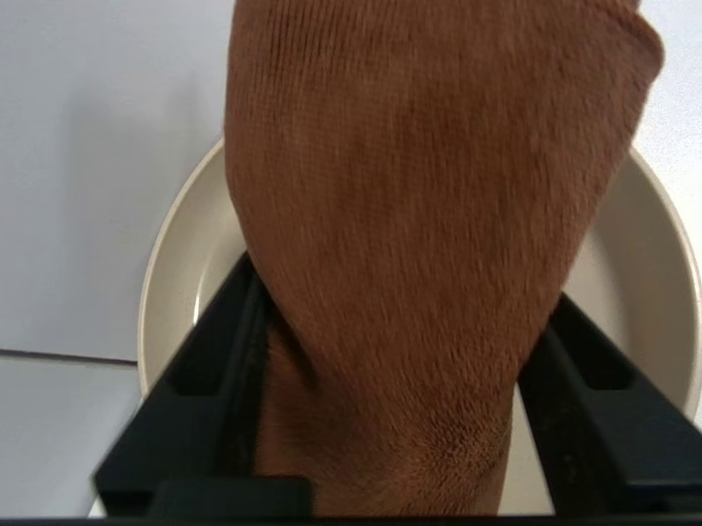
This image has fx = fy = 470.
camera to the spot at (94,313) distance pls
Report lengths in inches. approximately 8.9 inches
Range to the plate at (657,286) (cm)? approximately 17.3 centimeters
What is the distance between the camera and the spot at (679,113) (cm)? approximately 19.9 centimeters
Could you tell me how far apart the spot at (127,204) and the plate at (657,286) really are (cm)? approximately 23.8 centimeters
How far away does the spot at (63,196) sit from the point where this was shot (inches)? approximately 9.7 inches
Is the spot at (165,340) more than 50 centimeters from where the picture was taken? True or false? false
